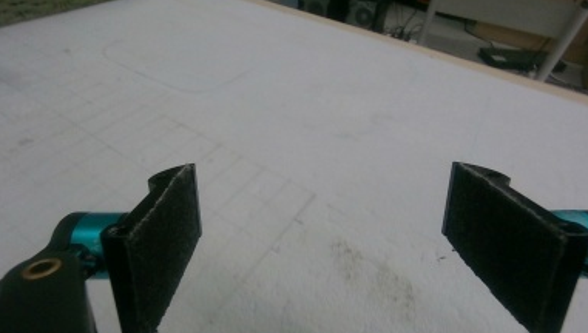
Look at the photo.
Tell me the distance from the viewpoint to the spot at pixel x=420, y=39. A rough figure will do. 1756 mm.
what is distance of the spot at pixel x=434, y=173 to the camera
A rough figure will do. 235 mm.
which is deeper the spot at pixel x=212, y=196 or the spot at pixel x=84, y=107 The spot at pixel x=84, y=107.
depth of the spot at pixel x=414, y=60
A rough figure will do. 368 mm.
